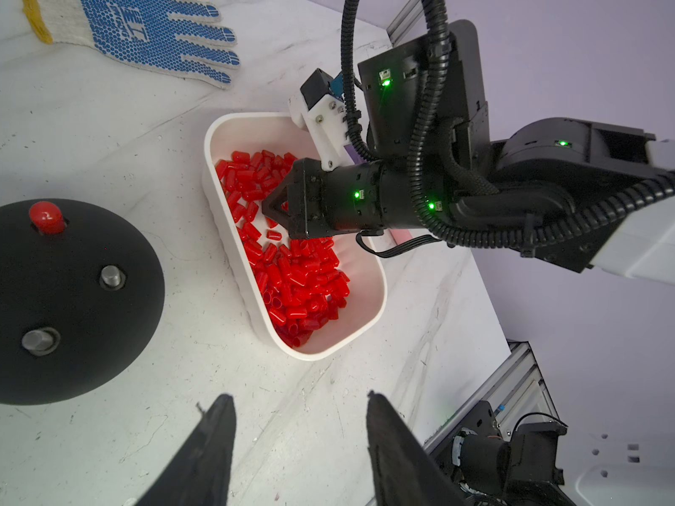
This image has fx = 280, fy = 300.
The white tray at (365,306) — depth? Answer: Around 34.8 cm
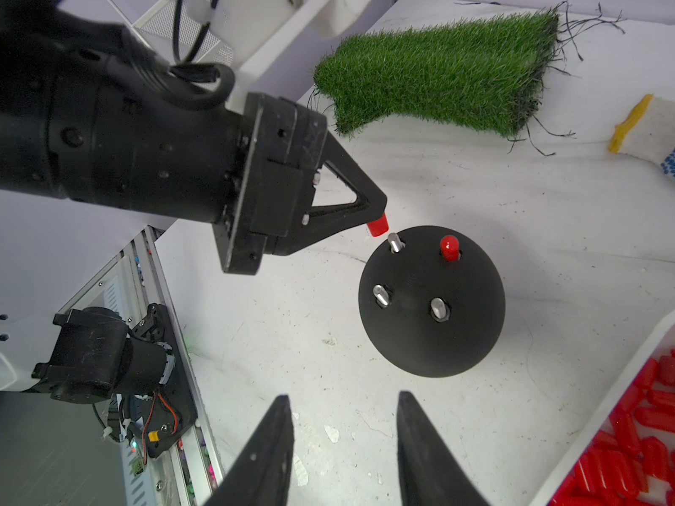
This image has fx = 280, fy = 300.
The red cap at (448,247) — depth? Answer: Around 19.1 cm
